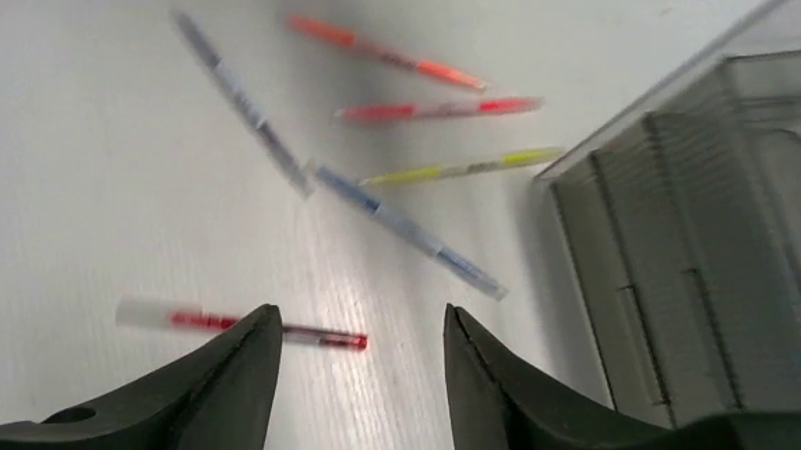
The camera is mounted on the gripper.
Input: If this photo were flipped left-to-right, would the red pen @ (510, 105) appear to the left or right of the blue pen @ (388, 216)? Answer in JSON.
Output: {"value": "left"}
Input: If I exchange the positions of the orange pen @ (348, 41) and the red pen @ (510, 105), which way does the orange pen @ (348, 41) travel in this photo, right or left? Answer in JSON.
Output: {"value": "right"}
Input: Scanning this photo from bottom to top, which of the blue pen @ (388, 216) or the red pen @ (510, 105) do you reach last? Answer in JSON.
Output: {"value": "the red pen"}
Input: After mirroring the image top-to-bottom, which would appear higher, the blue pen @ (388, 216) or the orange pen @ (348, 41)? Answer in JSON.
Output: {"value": "the blue pen"}
